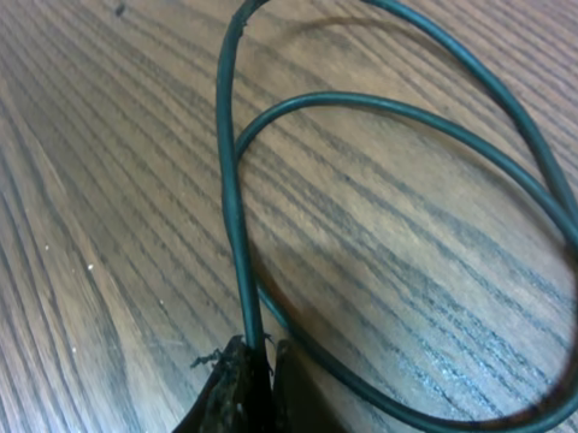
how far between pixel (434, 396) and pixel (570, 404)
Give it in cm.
About 3.2 cm, straight-line.
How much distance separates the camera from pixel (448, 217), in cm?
It's about 12.2 cm away.
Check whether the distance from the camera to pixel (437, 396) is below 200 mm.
Yes.
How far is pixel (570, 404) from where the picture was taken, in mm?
100 mm or so.
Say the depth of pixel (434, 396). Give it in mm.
105 mm.
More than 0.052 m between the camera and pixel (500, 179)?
Yes.
